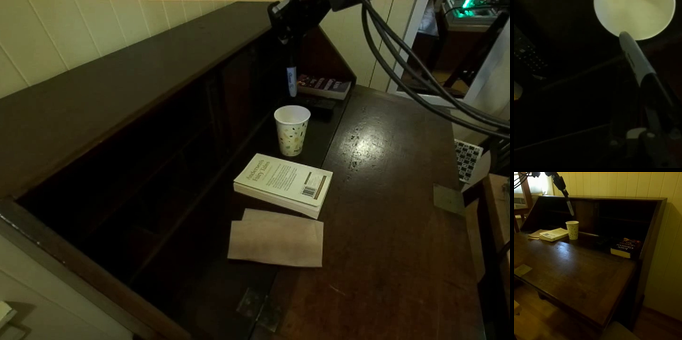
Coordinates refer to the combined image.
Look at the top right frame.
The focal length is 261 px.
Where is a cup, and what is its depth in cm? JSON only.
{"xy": [635, 2], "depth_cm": 33.0}
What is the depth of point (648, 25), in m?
0.314
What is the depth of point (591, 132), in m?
0.431
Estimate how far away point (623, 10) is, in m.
0.321
